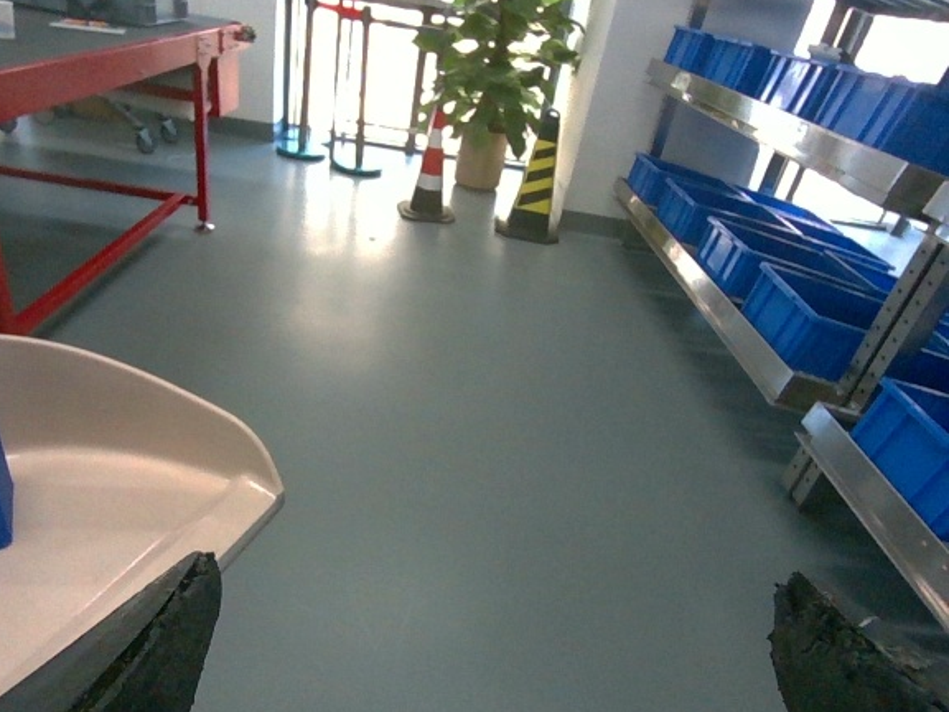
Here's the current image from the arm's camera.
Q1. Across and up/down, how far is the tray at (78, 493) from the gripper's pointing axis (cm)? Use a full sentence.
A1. The sideways and vertical offset from the gripper's axis to the tray at (78, 493) is 16.7 cm left and 11.3 cm down.

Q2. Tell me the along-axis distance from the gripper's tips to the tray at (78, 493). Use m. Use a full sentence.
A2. Depth-wise, along the approach, the tray at (78, 493) lies in front of the fingers by 0.145 m.

